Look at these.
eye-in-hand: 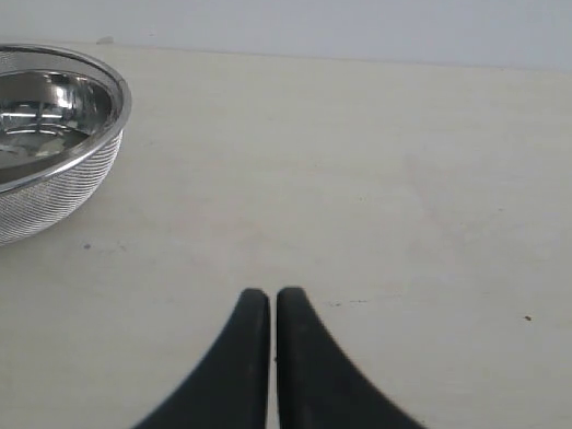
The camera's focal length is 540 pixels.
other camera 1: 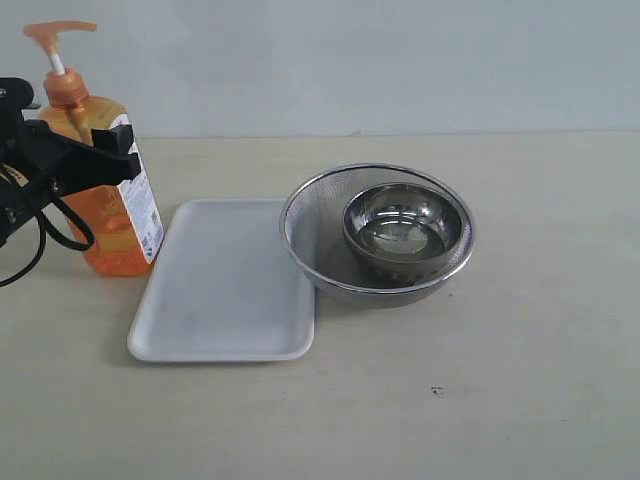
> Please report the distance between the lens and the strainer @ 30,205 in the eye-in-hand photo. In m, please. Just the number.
0.323
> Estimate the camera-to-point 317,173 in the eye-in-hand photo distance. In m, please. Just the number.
0.465
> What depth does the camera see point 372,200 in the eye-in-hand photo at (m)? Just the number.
0.439
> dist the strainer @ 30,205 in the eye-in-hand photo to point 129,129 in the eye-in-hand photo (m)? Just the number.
0.196
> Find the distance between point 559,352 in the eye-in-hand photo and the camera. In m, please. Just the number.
0.334
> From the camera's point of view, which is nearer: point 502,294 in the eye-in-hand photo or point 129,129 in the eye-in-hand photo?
point 502,294 in the eye-in-hand photo
